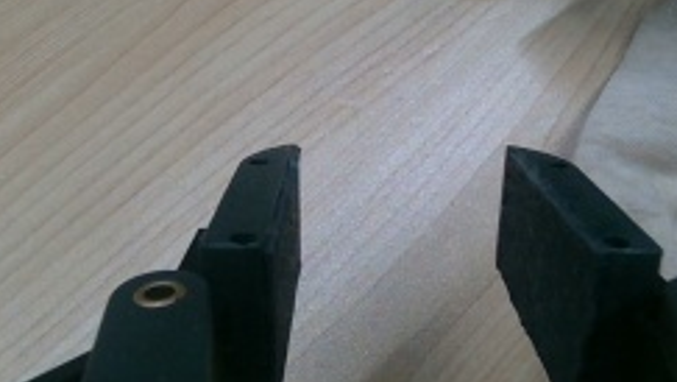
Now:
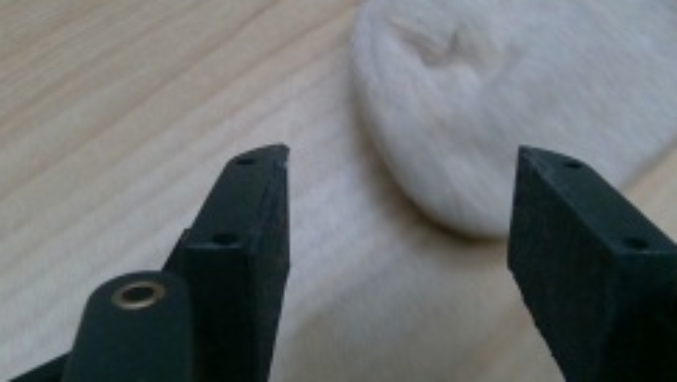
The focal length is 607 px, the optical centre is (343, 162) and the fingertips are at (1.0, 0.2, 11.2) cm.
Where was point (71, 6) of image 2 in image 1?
[46, 11]
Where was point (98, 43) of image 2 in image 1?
[69, 34]
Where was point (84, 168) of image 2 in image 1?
[64, 125]
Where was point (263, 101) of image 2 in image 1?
[196, 59]
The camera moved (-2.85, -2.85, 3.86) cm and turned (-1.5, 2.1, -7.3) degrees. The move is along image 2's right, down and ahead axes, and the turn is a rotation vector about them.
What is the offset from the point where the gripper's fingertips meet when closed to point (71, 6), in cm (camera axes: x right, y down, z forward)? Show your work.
In image 1: (46, 11)
Lens distortion: small
Corrected for the turn = (46, 11) rotated by (1.5, -2.1, 7.3) degrees = (39, -48)
Parallax in y = -48 - 6 = -54 px
Pixels from centre = -48 - 162 = -210 px
Depth = (focal length * move down - pixels from centre * move ahead) / parallax = (607 * (-2.85) - (-210) * 3.86) / (-54) = (-1729.95 - (-810.6)) / (-54) = -919.35 / (-54) = 17.0 cm
Right of the camera = (x - centre x) * depth / focal length = (71 - 343) * 17.0 / 607 = -7.6 cm
Down from the camera = (y - centre y) * depth / focal length = (6 - 162) * 17.0 / 607 = -4.4 cm
From the fingertips = (right, down, depth) - fingertips = (-7.6, -4.4, 17.0) - (1.0, 0.2, 11.2) = (-8.6, -4.6, 5.8) cm
Between the fingers? no
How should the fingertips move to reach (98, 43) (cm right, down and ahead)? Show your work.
In image 1: (69, 34)
Lens distortion: small
Corrected for the turn = (69, 34) rotated by (1.5, -2.1, 7.3) degrees = (60, -21)
Parallax in y = -21 - 43 = -64 px
Pixels from centre = -21 - 162 = -183 px
Depth = (focal length * move down - pixels from centre * move ahead) / parallax = (607 * (-2.85) - (-183) * 3.86) / (-64) = (-1729.95 - (-706.38)) / (-64) = -1023.57 / (-64) = 16.0 cm
Right of the camera = (x - centre x) * depth / focal length = (98 - 343) * 16.0 / 607 = -6.5 cm
Down from the camera = (y - centre y) * depth / focal length = (43 - 162) * 16.0 / 607 = -3.1 cm
From the fingertips = (right, down, depth) - fingertips = (-6.5, -3.1, 16.0) - (1.0, 0.2, 11.2) = (-7.5, -3.3, 4.8) cm
Between the fingers? no
